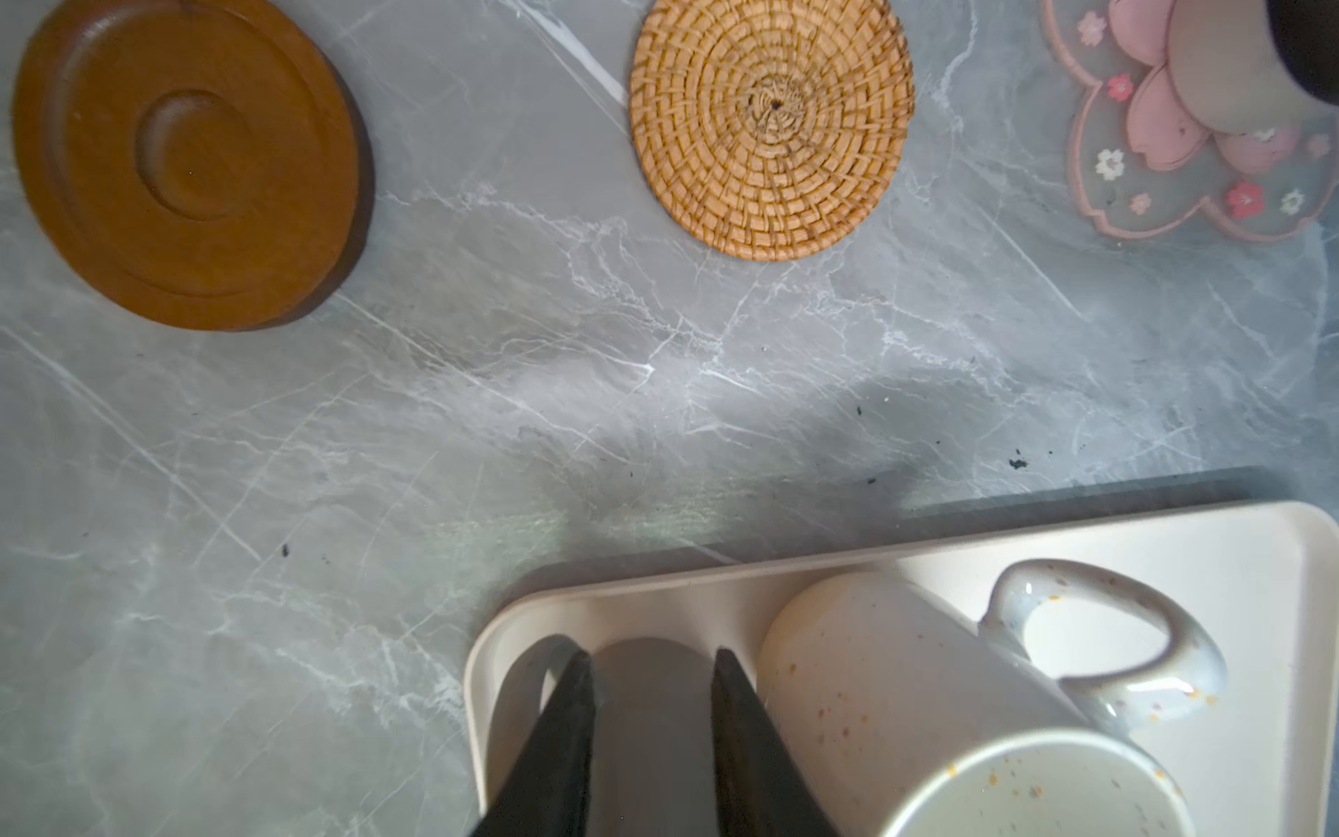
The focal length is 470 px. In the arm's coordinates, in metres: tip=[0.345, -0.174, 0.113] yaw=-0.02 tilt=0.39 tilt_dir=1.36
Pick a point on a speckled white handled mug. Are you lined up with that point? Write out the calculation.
Speckled white handled mug: at (936, 739)
Where the gripper would land: (629, 521)
Gap right in the picture ≈ 0.069 m
Gap up in the picture ≈ -0.024 m
Picture right, in the arm's axes = (cos(yaw), sin(yaw)) = (cos(-0.02), sin(-0.02)) = (1.000, -0.020)
Picture up, in the arm's axes = (-sin(yaw), cos(yaw)) = (0.020, 1.000)
Move = gap right * picture right + gap up * picture up = 0.069 * (1.000, -0.020) + (-0.024) * (0.020, 1.000) = (0.069, -0.025) m
Target = tip + move = (0.345, -0.174) + (0.069, -0.025) = (0.414, -0.199) m
Distance to move = sqrt(0.069^2 + (-0.025)^2) = 0.073 m
Lined up (within 0.02 m)? 0.073 >= 0.02, so no
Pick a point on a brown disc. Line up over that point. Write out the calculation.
Brown disc: at (192, 149)
Where the gripper would land: (629, 521)
Gap right in the picture ≈ -0.150 m
Gap up in the picture ≈ 0.130 m
Picture right, in the arm's axes = (cos(yaw), sin(yaw)) = (cos(-0.02), sin(-0.02)) = (1.000, -0.020)
Picture up, in the arm's axes = (-sin(yaw), cos(yaw)) = (0.020, 1.000)
Move = gap right * picture right + gap up * picture up = -0.150 * (1.000, -0.020) + 0.130 * (0.020, 1.000) = (-0.147, 0.133) m
Target = tip + move = (0.345, -0.174) + (-0.147, 0.133) = (0.198, -0.041) m
Distance to move = sqrt((-0.147)^2 + 0.133^2) = 0.198 m
Lined up before moving (within 0.02 m)? 0.198 >= 0.02, so no
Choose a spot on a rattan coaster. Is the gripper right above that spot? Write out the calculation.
Rattan coaster: at (769, 91)
Where the gripper would land: (629, 521)
Gap right in the picture ≈ 0.054 m
Gap up in the picture ≈ 0.154 m
Picture right, in the arm's axes = (cos(yaw), sin(yaw)) = (cos(-0.02), sin(-0.02)) = (1.000, -0.020)
Picture up, in the arm's axes = (-sin(yaw), cos(yaw)) = (0.020, 1.000)
Move = gap right * picture right + gap up * picture up = 0.054 * (1.000, -0.020) + 0.154 * (0.020, 1.000) = (0.057, 0.153) m
Target = tip + move = (0.345, -0.174) + (0.057, 0.153) = (0.402, -0.021) m
Distance to move = sqrt(0.057^2 + 0.153^2) = 0.163 m
Lined up (within 0.02 m)? 0.163 >= 0.02, so no
